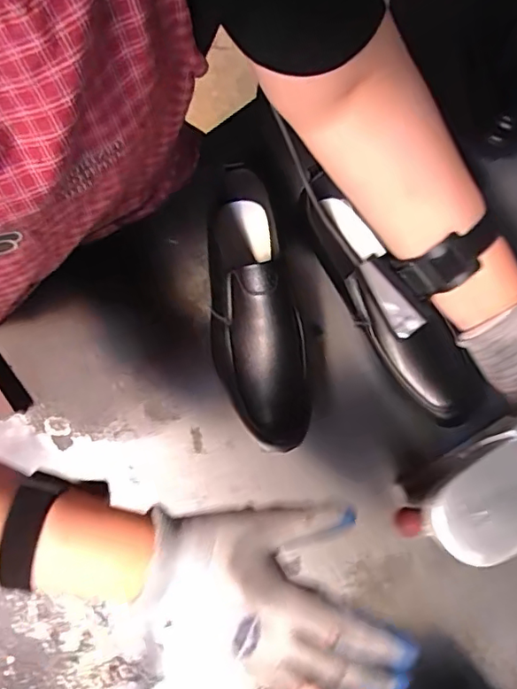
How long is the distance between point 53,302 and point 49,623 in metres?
0.332

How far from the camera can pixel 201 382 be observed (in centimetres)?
59.2

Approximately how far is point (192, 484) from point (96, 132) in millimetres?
389

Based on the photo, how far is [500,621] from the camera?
525 millimetres

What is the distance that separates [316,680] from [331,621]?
0.042 metres

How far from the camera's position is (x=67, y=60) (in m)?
0.230

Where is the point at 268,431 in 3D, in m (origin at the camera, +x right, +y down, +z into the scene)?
(0.010, 0.087, 0.537)

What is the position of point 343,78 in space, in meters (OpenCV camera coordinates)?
(0.056, -0.175, 0.356)

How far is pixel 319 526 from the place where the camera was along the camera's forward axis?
13.48 inches

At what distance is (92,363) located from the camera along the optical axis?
589mm

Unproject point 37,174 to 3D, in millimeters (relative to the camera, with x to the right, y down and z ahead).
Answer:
(-110, -84, 269)

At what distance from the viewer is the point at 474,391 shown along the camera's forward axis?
561 mm

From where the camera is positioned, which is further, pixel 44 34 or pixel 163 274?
pixel 163 274

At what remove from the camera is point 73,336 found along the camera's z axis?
0.596 m

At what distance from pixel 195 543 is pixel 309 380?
27.8cm

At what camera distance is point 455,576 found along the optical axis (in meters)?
0.539

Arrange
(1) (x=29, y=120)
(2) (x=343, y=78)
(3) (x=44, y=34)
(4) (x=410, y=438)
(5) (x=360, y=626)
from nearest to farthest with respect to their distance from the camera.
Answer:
1. (3) (x=44, y=34)
2. (1) (x=29, y=120)
3. (5) (x=360, y=626)
4. (2) (x=343, y=78)
5. (4) (x=410, y=438)

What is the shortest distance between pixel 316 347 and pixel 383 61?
0.972 feet

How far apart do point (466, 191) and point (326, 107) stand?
0.120m

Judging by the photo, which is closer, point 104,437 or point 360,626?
point 360,626

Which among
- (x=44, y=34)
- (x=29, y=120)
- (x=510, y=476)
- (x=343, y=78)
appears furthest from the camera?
(x=510, y=476)

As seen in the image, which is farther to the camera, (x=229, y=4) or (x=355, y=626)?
(x=229, y=4)

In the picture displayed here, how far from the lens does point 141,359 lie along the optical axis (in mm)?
597
